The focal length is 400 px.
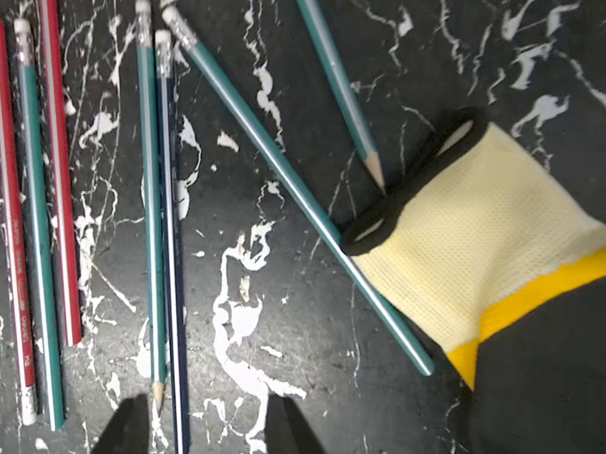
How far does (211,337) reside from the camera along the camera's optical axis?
0.636 feet

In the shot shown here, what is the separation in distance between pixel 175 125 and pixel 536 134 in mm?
153

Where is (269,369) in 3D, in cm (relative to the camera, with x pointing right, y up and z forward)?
(-1.8, -6.3, 19.9)

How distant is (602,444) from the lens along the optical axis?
18.7 cm

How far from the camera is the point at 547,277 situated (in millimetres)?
176

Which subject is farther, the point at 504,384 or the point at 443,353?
the point at 443,353

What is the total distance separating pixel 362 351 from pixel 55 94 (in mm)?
180

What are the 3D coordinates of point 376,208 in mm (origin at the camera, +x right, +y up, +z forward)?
(29, 8, 185)

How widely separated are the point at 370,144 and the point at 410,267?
0.051 meters

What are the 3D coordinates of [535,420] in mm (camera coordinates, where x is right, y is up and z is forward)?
(82, -65, 180)

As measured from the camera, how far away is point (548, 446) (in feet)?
0.595

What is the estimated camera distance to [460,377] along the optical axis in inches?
8.17

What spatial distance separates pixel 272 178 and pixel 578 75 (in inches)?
5.06

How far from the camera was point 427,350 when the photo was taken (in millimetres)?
204

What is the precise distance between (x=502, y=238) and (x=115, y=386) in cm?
18.7

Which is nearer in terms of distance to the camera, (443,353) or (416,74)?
(416,74)

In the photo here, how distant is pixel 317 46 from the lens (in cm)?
17.3

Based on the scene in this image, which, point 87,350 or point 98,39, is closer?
point 98,39

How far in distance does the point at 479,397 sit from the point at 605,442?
46mm

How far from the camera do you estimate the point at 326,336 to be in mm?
199

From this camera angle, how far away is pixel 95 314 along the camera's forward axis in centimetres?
18.7
